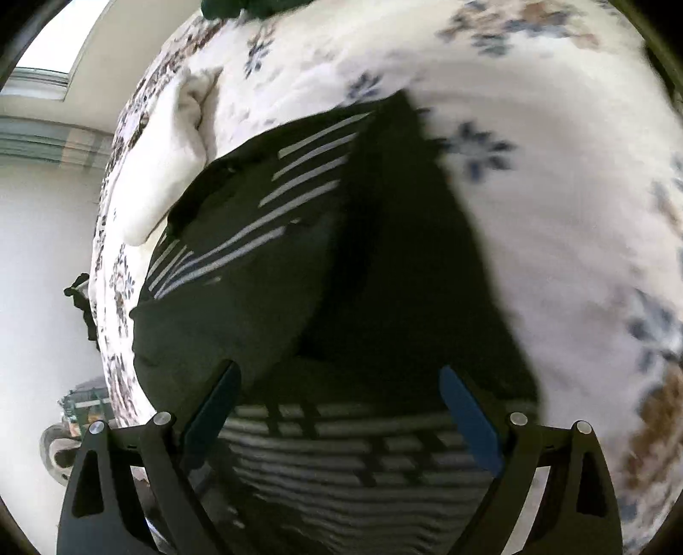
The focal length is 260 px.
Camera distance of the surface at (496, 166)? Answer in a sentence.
That's 181 mm.

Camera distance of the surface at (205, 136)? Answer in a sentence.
The depth is 346 mm.

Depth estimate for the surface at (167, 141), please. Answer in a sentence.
The depth is 306 mm.

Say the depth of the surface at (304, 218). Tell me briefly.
254 mm or so.

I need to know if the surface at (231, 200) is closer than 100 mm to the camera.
No

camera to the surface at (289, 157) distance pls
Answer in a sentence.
The camera is 268 mm from the surface at (289, 157).

